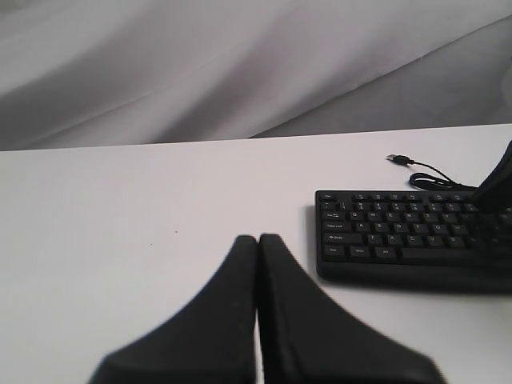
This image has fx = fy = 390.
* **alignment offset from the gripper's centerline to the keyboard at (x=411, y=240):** 14.7 centimetres to the right, 11.8 centimetres down.
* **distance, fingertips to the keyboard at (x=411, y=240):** 29.6 centimetres.
